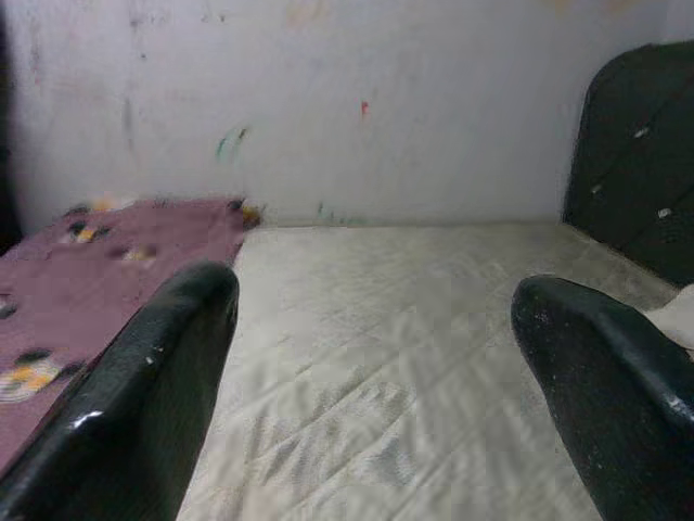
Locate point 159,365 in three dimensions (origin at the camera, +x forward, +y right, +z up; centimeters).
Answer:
(6.4, -2.8, -1.5)

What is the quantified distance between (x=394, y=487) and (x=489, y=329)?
44.2 cm

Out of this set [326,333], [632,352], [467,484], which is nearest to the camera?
[632,352]

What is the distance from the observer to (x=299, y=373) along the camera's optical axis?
2.528ft

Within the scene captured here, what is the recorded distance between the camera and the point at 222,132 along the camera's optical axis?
4.515 feet

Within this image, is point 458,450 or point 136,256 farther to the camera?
point 136,256

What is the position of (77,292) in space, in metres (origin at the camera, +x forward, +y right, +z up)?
(0.985, -0.611, -0.072)

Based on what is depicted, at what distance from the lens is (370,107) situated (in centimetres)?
138.1

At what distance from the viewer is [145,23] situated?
4.098ft

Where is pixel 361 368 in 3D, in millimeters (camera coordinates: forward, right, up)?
(785, 20, -192)

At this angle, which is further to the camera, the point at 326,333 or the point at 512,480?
the point at 326,333

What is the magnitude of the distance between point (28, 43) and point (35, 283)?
725 mm

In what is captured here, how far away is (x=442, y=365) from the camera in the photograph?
2.617 ft

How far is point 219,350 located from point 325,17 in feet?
4.568

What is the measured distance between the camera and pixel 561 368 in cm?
8.2

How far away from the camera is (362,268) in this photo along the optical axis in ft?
3.875

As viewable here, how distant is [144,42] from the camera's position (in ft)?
4.154

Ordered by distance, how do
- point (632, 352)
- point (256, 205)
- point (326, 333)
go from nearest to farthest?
1. point (632, 352)
2. point (326, 333)
3. point (256, 205)

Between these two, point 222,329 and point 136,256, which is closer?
point 222,329

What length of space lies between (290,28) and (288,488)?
3.971ft

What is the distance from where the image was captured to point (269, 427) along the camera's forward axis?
0.656 meters

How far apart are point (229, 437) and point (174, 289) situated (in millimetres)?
627

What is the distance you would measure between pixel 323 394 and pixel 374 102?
3.195ft
